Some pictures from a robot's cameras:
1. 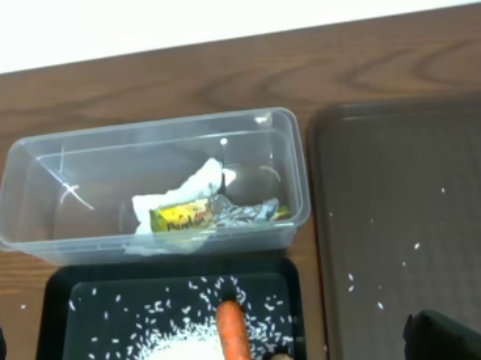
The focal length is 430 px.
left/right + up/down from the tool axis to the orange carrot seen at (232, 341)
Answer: right: 0.027 m; down: 0.248 m
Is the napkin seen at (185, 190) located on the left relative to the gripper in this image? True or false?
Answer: true
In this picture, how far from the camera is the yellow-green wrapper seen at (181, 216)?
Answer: about 0.467 m
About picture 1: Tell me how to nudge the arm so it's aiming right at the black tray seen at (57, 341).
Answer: left: 0.160 m; down: 0.281 m
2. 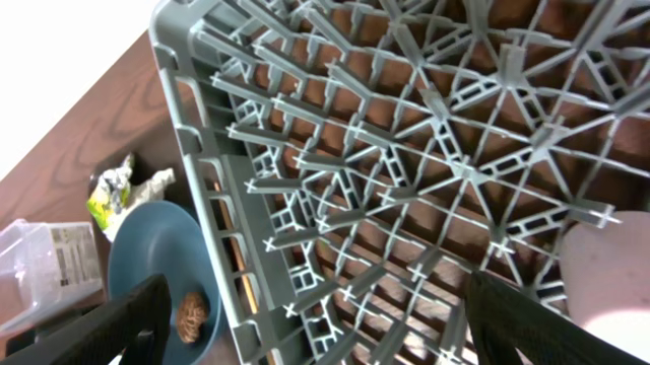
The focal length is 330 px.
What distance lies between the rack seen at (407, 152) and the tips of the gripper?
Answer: about 0.225 m
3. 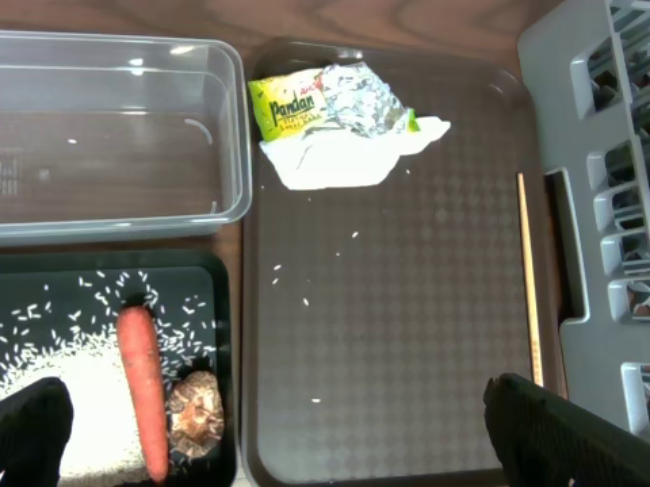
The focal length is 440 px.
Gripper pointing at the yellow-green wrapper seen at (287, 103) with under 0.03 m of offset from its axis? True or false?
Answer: true
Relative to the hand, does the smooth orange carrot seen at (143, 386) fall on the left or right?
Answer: left
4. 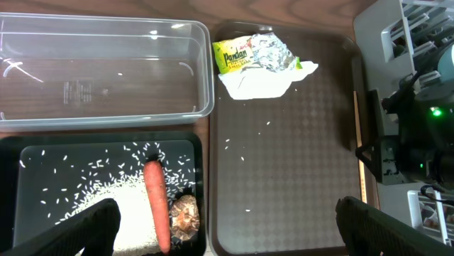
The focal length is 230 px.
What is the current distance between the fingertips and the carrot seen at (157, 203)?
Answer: about 0.264 m
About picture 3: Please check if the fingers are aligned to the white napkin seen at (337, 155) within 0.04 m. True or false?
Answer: false
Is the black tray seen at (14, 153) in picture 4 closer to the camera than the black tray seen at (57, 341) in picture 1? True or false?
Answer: true
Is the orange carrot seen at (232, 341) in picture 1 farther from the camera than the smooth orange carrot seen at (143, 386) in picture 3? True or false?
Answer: true
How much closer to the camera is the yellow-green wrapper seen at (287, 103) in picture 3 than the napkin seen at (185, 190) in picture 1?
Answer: 0.102 m
